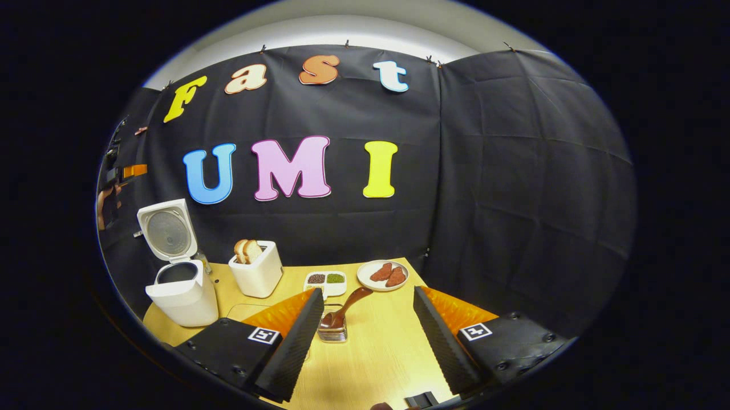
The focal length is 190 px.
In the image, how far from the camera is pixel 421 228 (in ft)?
3.283

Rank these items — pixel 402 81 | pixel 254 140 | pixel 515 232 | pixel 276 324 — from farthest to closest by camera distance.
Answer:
1. pixel 402 81
2. pixel 254 140
3. pixel 515 232
4. pixel 276 324

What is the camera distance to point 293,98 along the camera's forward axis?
67.0cm

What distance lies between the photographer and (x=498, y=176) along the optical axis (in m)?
0.638

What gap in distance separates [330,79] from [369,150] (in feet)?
1.631

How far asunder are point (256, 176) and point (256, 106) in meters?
0.399

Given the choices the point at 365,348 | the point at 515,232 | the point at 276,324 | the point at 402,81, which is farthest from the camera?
the point at 402,81

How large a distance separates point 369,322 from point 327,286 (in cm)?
22.8

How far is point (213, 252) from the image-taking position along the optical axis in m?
0.702

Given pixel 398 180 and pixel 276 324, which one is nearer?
pixel 276 324

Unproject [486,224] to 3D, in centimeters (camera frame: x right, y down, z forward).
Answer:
(54.8, 7.7, 70.3)

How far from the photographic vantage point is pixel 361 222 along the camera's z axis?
35.19 inches

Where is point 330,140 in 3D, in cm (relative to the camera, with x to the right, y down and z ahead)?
(-16.0, -35.3, 76.8)

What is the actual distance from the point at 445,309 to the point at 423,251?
101.6cm

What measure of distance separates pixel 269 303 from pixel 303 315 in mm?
558

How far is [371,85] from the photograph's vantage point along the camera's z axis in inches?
29.67

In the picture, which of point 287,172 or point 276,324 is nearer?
point 276,324

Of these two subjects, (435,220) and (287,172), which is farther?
(435,220)

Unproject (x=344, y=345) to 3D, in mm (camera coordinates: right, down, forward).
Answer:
(-54, 388, 338)

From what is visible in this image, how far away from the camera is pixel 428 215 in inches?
39.18

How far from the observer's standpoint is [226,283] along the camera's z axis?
0.541m

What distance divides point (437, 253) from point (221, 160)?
1272 millimetres

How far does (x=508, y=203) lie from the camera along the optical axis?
1.972ft
